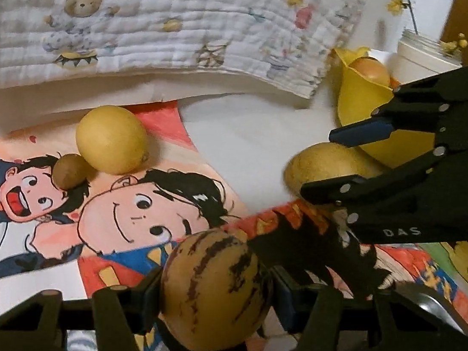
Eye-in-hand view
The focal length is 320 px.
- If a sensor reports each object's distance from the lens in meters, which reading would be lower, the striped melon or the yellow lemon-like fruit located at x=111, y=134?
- The striped melon.
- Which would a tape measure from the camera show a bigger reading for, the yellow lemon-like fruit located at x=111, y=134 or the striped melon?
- The yellow lemon-like fruit.
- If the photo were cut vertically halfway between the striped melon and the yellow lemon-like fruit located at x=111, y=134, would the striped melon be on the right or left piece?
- Right.
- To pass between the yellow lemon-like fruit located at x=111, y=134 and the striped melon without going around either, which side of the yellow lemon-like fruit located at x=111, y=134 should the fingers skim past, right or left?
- Right.
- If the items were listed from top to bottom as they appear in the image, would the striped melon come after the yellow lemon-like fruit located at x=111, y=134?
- Yes.
